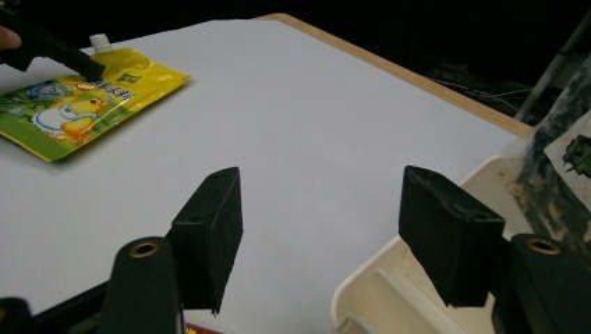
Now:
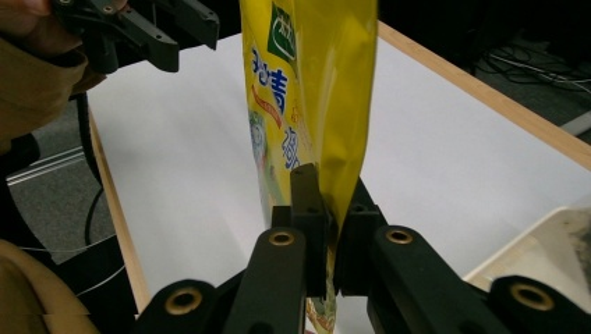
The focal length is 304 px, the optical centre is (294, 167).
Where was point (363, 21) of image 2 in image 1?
moved
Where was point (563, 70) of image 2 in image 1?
[484, 86]
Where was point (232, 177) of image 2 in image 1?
[134, 164]
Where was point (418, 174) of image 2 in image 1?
[351, 148]
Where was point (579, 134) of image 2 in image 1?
hidden
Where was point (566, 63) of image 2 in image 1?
[485, 81]
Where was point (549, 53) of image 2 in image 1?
[471, 73]
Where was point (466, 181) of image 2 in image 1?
[401, 152]
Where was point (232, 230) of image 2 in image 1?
[127, 221]
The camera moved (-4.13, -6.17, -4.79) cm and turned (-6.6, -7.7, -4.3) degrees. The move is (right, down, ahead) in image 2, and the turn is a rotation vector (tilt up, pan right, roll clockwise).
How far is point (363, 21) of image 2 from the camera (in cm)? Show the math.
Same point in image 1: it moved, so can't triangulate
Depth ≈ 5.6 cm
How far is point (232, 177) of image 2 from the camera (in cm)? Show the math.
Same point in image 1: (134, 164)
Lens distortion: small
With the camera's turn undone = (134, 164) rotated by (6.6, 7.7, 4.3) degrees = (184, 120)
Disparity in y = 120 - 177 = -57 px
Pixels from centre = 120 - 167 = -47 px
Depth = (focal length * move down - pixels from centre * move ahead) / disparity = (304 * (-6.17) - (-47) * (-4.79)) / (-57) = (-1875.68 - 225.13) / (-57) = -2100.81 / (-57) = 36.9 cm
